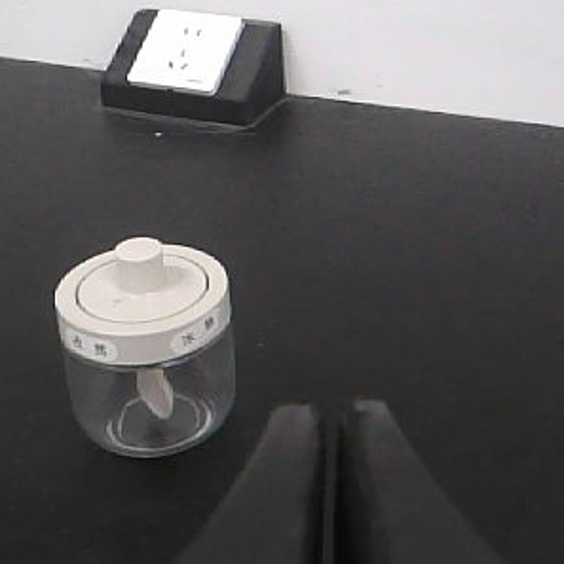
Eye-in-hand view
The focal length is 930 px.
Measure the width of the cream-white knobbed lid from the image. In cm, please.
8 centimetres
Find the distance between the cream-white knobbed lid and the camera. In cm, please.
42 centimetres
